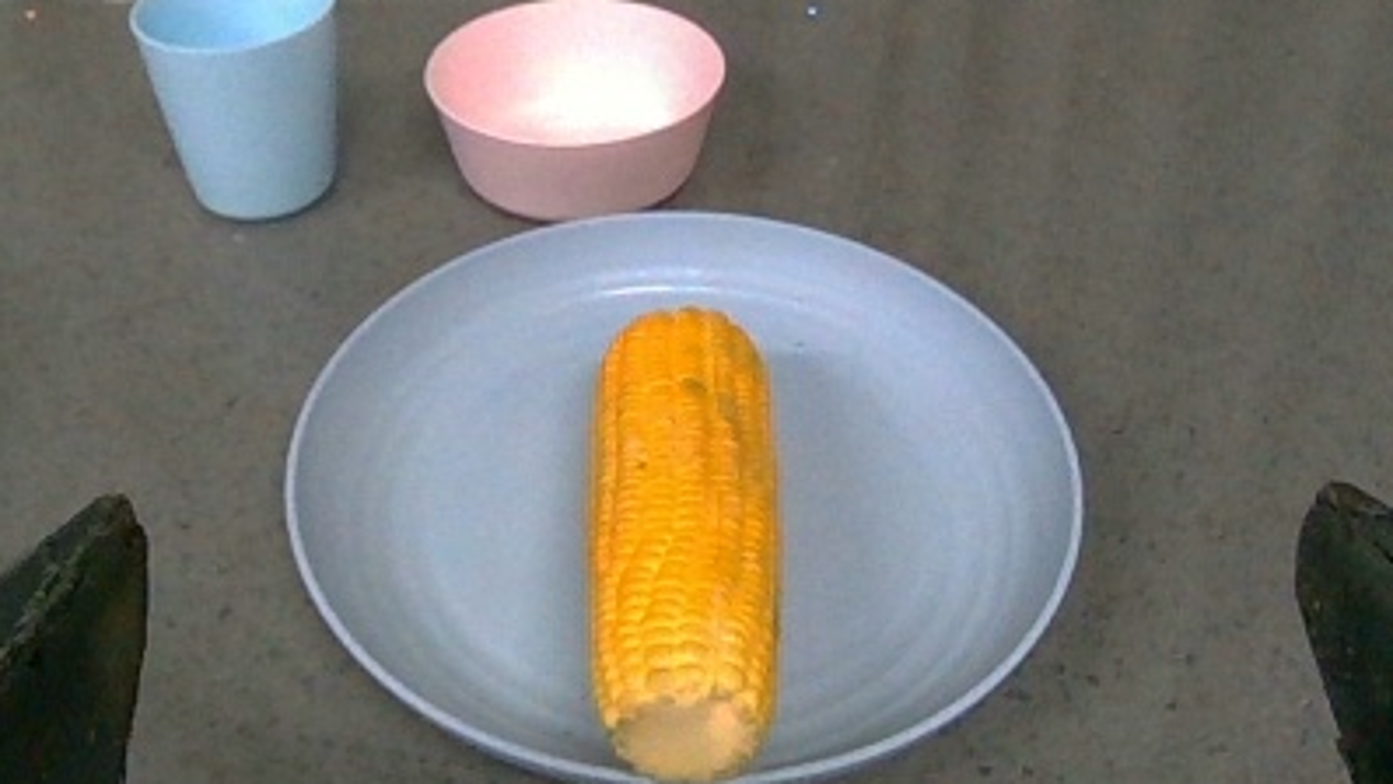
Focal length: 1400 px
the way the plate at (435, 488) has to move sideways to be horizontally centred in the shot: right.
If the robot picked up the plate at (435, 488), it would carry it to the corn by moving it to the right in the frame.
